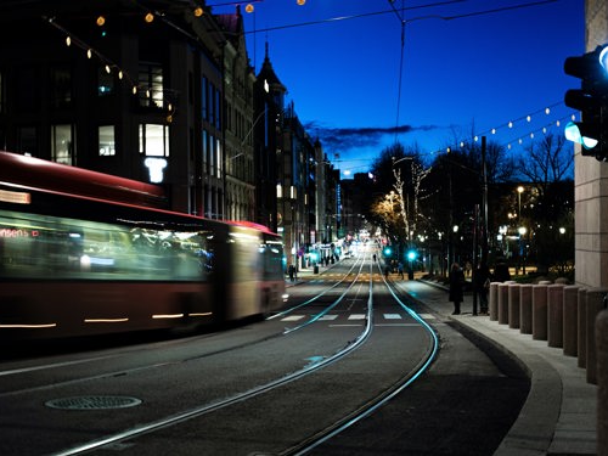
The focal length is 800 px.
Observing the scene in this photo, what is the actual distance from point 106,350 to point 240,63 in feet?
188

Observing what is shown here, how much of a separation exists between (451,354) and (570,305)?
2.98m

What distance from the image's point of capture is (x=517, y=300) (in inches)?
858

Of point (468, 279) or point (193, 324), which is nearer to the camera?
point (193, 324)

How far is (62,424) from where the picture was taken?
28.1 ft

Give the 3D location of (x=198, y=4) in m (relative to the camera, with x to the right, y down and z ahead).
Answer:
(-6.76, -14.39, 51.58)

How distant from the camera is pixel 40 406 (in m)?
9.66

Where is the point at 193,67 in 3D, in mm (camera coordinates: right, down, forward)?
(-7390, -10777, 53862)

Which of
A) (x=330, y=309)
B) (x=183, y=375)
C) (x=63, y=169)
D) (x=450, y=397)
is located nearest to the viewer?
(x=450, y=397)

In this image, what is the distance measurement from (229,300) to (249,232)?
129 inches

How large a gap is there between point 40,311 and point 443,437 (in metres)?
9.39

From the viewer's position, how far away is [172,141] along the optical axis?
51.2m

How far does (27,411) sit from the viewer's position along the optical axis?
932 centimetres

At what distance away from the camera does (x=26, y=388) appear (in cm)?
1120

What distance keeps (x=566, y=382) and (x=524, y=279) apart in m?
43.9

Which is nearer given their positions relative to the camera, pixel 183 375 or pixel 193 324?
pixel 183 375

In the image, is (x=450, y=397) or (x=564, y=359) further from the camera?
(x=564, y=359)

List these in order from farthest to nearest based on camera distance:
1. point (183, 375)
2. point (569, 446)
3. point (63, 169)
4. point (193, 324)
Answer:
point (193, 324) > point (63, 169) > point (183, 375) > point (569, 446)

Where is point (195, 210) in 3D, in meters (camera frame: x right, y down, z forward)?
(-7.27, -1.14, 53.61)

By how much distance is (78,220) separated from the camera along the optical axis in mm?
16222

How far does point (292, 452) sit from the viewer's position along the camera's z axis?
7.40 metres

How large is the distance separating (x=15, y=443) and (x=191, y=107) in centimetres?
4686

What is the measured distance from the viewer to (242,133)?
74717 mm
